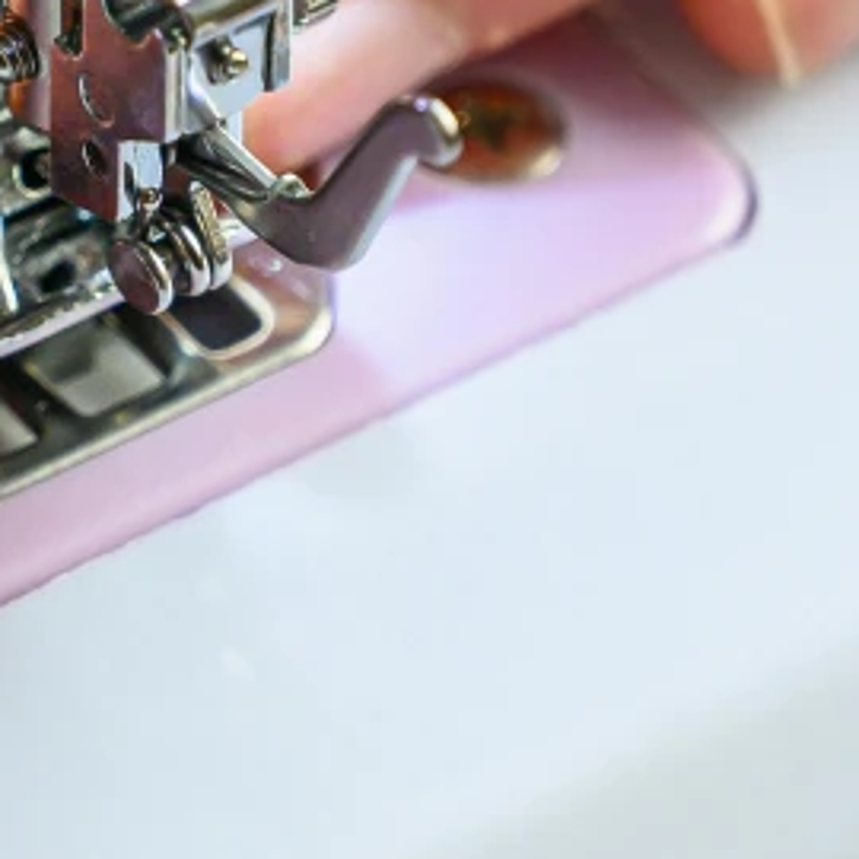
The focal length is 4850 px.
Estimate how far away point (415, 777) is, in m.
0.303
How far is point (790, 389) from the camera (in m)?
0.326
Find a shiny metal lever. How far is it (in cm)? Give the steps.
Location: (338, 195)
Edge pixels: (221, 202), (459, 151)
Apparent size = √((459 - 221)² + (202 - 151)²) = 243 px
True size ≈ 1.6 cm
Depth = focal length × true size / apparent size = 4850 × 1.6 / 243 = 31.9 cm
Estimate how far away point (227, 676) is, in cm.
30.8
